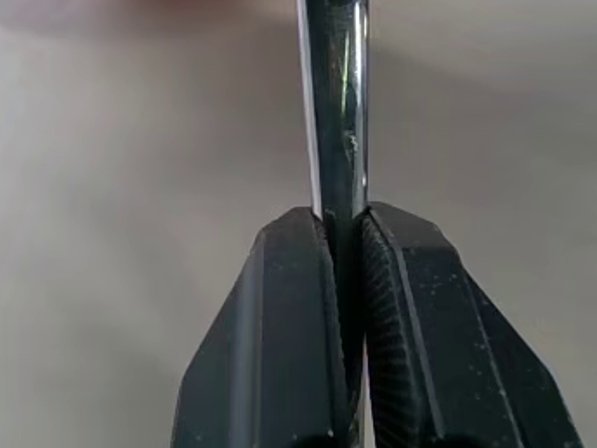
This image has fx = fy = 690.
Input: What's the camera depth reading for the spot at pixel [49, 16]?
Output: 233 millimeters
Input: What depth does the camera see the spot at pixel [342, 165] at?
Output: 91 millimeters
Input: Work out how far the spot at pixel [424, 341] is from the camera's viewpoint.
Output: 67 millimeters
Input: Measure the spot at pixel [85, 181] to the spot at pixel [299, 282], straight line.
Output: 126 millimeters
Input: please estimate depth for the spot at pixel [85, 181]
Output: 185 millimeters
